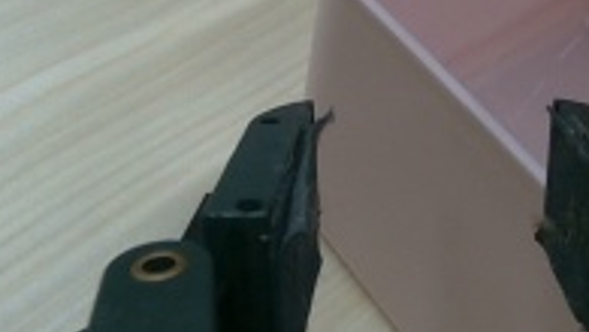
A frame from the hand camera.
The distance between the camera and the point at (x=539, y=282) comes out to 5.7 in.
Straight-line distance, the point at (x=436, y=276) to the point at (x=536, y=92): 5.6 in.
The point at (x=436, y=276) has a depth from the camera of 7.4 in.
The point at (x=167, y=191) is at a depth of 10.2 in.
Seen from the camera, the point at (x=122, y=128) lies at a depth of 10.7 in.
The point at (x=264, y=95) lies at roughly 11.3 in from the camera.
